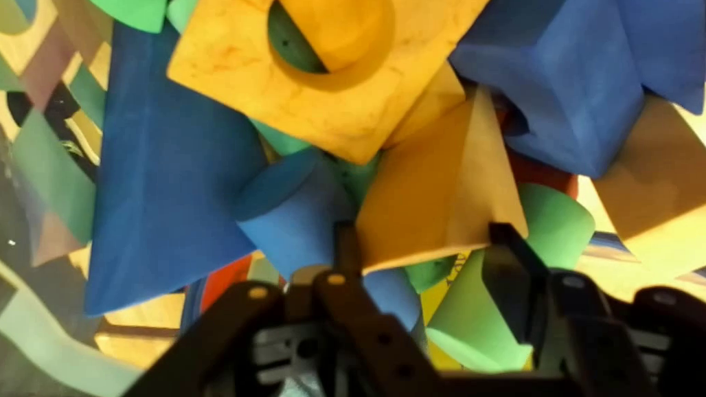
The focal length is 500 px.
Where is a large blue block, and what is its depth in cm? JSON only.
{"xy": [162, 178], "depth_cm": 17.2}
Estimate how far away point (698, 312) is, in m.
0.11
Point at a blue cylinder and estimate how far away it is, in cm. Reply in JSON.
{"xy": [306, 207], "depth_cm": 16.8}
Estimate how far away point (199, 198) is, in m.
0.17
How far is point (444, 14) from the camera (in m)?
0.16
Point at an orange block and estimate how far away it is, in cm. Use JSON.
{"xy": [426, 185], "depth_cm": 16.5}
